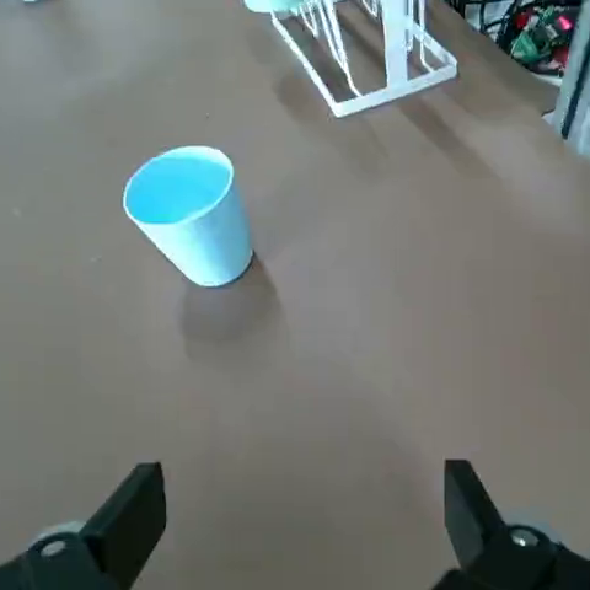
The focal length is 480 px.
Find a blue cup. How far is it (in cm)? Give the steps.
Position in the image: (181, 197)
Endpoints: (151, 159), (248, 261)
Apparent size = √((248 - 151)² + (261 - 159)²) = 141 px
True size ≈ 9.9 cm
Distance from the camera = focal length · true size / apparent size = 480 · 9.9 / 141 = 33.7 cm
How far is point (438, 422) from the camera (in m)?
0.29
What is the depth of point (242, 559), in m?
0.26
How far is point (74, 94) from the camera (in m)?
0.57
